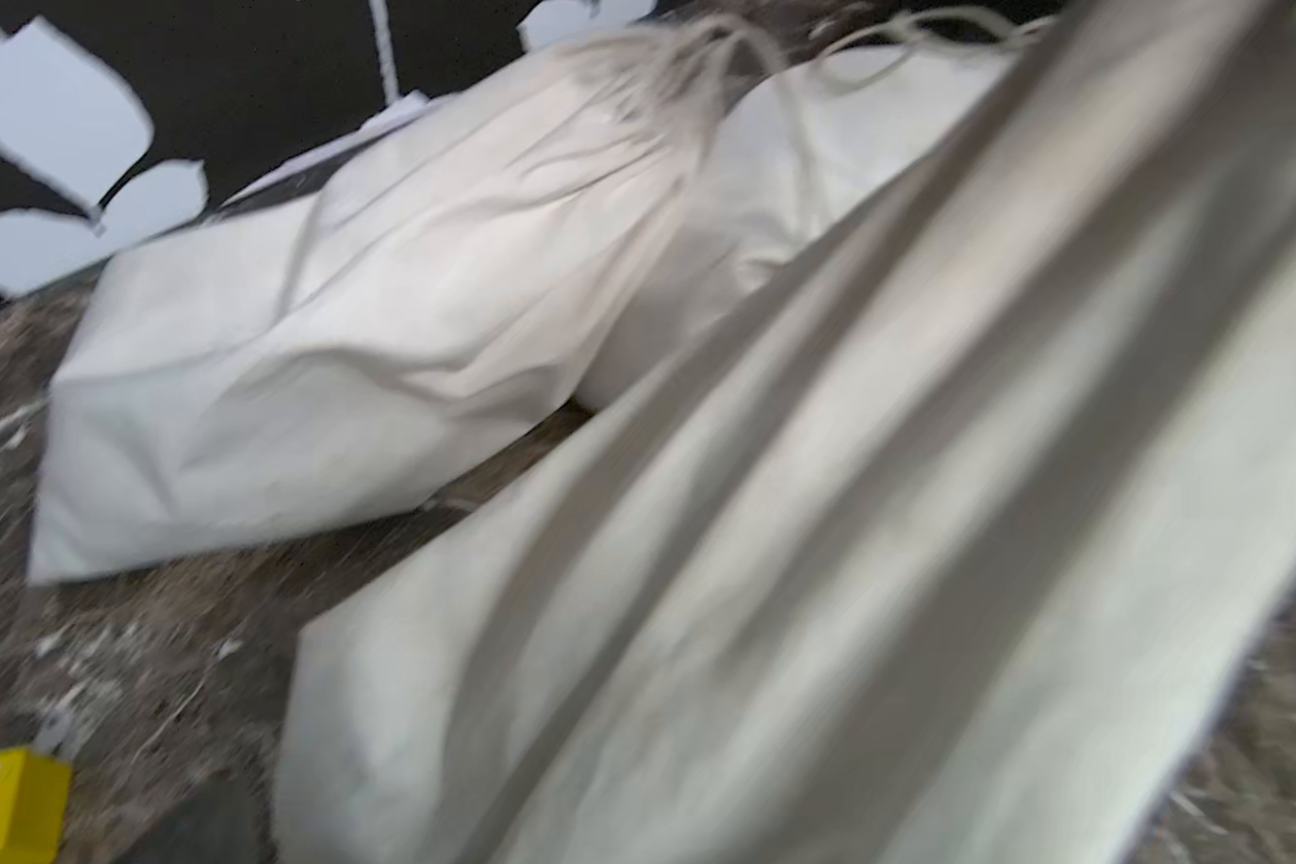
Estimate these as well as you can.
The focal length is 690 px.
Query: how long is the bag at column 312, row 352 actually, not in the image
(Unit: inches)
Result: ~10.7 inches
